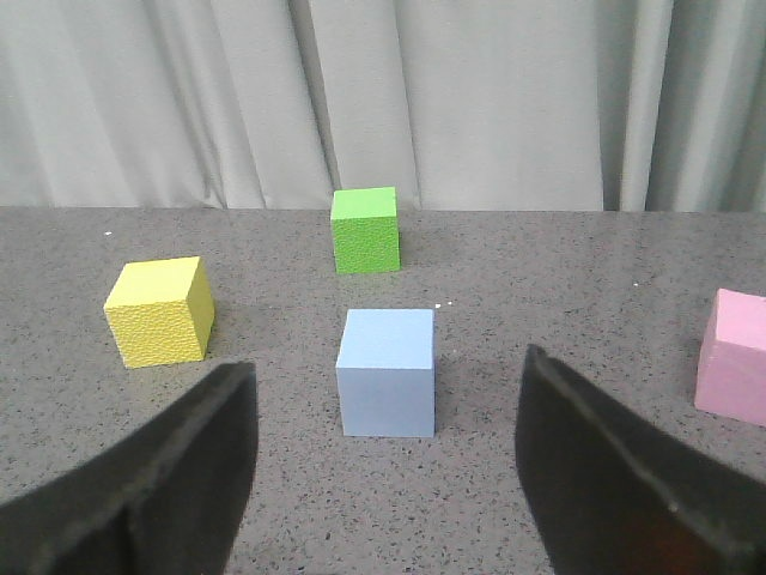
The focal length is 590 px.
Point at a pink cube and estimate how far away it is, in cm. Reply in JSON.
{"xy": [733, 356], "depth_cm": 36.0}
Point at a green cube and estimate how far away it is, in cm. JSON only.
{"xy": [363, 216], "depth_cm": 52.7}
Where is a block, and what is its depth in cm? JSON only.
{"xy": [158, 308], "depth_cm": 43.7}
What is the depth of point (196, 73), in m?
0.626
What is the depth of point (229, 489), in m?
0.096
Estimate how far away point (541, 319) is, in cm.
48.3
